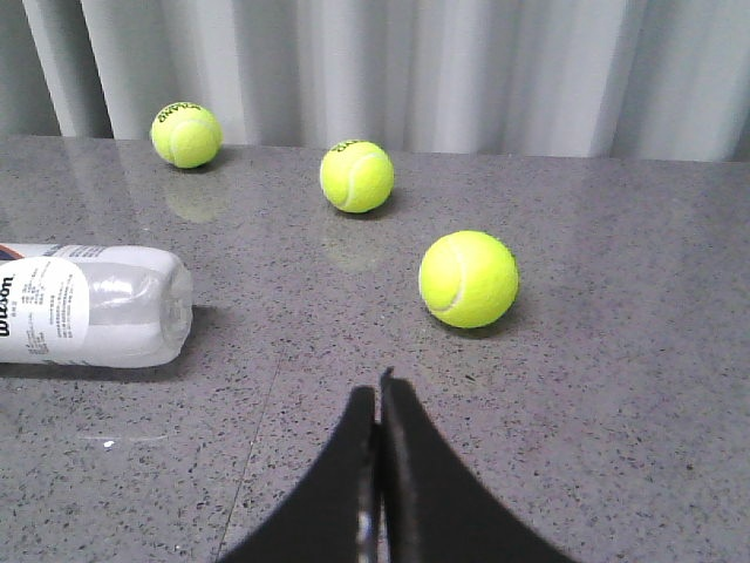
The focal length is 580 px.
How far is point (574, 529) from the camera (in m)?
0.279
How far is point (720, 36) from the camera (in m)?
0.591
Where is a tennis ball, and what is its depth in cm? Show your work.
Pixel: (466, 270)
Opposite edges: (418, 279), (518, 279)
Size in the image = 518 - 418 = 100 px
Physical size ≈ 6.6 cm
Depth = focal length × physical size / size in the image = 580 × 6.6 / 100 = 38.3 cm
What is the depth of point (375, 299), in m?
0.430
